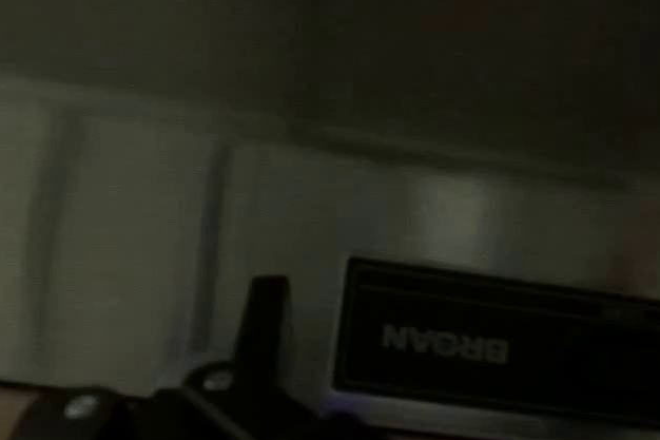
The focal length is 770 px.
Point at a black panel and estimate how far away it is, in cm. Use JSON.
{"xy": [521, 343], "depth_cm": 17.8}
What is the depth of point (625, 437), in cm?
17.8
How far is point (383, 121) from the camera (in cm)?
18.1
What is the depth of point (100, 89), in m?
0.174
